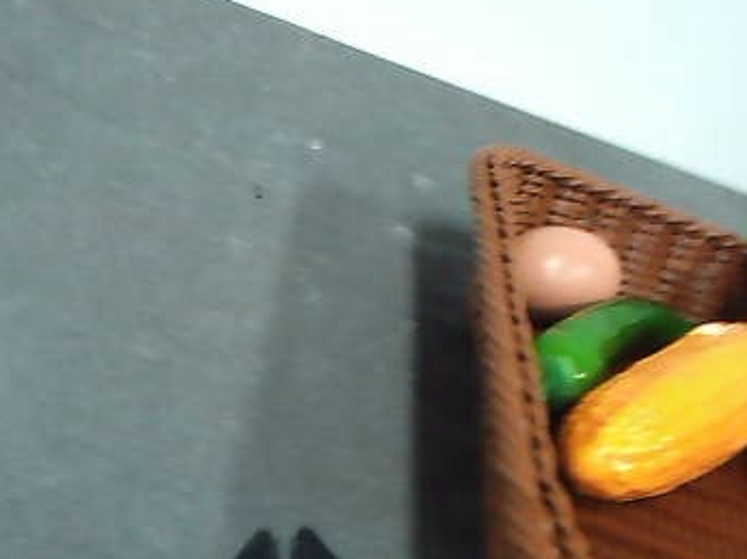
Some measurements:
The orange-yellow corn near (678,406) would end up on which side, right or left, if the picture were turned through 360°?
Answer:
right
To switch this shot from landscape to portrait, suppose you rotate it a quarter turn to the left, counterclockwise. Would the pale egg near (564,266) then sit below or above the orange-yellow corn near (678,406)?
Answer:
below
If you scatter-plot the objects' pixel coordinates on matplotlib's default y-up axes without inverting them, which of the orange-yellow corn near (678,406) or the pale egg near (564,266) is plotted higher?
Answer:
the orange-yellow corn
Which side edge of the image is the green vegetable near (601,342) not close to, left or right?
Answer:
left
